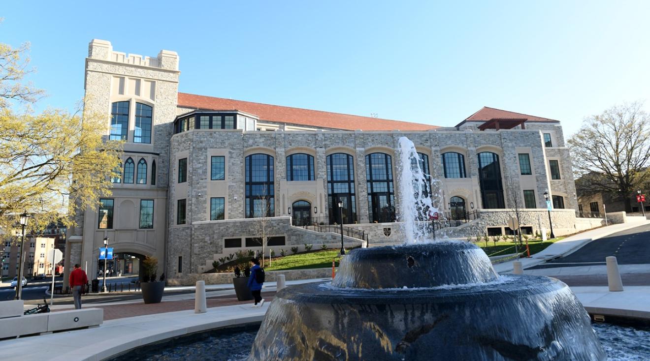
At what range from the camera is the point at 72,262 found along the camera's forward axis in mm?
33531

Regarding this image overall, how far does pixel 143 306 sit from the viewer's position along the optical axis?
13.8m

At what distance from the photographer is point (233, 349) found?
6.46 m

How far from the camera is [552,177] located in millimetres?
45656

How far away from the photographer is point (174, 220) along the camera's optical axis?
34719 mm

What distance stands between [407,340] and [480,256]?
2.31 metres

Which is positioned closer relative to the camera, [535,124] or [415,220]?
[415,220]

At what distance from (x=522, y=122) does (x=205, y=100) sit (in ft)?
130

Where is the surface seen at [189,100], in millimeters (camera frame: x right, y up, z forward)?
(-16142, 9521, 43188)

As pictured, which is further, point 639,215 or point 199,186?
point 639,215

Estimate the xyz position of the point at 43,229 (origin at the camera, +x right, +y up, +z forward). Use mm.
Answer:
(-15276, -2660, 19703)

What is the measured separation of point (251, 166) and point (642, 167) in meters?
50.7

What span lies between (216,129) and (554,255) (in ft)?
100

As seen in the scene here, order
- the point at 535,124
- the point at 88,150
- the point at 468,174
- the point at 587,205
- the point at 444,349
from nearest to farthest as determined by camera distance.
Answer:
the point at 444,349, the point at 88,150, the point at 468,174, the point at 535,124, the point at 587,205

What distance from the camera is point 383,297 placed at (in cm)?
366

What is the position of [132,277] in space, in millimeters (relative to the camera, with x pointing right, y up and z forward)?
(-41322, -20793, 78000)

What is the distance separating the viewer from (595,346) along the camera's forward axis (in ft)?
14.4

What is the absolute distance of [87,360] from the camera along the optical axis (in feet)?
17.6

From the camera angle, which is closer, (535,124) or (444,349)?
(444,349)

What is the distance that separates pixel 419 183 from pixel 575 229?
16725 mm

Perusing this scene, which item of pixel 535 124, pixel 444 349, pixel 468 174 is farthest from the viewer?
pixel 535 124

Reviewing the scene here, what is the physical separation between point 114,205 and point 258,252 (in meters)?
15.5

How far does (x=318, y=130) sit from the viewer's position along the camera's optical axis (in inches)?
1547
